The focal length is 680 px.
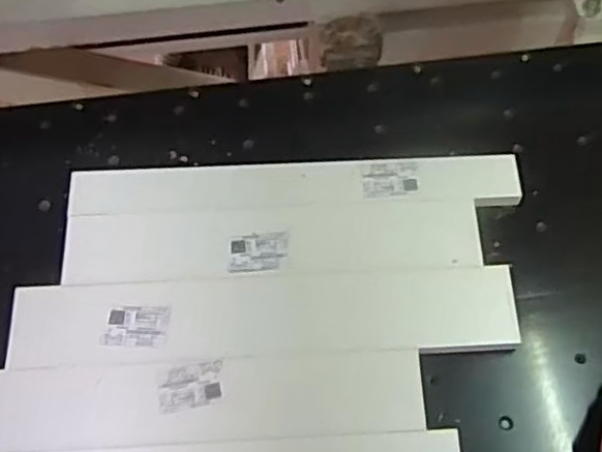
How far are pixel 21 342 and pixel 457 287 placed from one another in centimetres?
40.8

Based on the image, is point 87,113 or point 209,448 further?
point 87,113

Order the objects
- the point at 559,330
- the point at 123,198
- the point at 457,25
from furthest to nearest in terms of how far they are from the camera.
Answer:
the point at 457,25 > the point at 123,198 > the point at 559,330

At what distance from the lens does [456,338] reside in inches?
24.10

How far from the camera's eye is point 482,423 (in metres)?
0.59

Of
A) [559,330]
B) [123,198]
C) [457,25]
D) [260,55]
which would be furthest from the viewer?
[260,55]

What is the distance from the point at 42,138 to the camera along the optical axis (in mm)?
765

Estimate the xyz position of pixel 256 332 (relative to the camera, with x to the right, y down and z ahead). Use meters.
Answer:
(-0.041, 0.098, 0.616)

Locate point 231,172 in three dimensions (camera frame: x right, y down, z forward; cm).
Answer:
(-7.1, -5.3, 72.1)

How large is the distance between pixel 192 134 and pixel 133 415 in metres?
0.32

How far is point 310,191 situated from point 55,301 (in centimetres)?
26.7

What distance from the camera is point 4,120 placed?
786 millimetres

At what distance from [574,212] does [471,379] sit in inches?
8.62

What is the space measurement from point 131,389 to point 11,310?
145 millimetres

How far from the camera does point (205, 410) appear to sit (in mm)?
588

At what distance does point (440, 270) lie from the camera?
645 millimetres

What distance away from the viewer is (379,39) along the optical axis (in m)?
1.12

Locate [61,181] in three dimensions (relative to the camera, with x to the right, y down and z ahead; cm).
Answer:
(-24.2, -4.2, 72.0)

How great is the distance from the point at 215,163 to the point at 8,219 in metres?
0.22

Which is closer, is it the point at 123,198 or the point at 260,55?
the point at 123,198

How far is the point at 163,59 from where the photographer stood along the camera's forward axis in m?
1.73

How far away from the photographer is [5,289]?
0.66m

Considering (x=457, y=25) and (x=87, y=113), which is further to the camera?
(x=457, y=25)
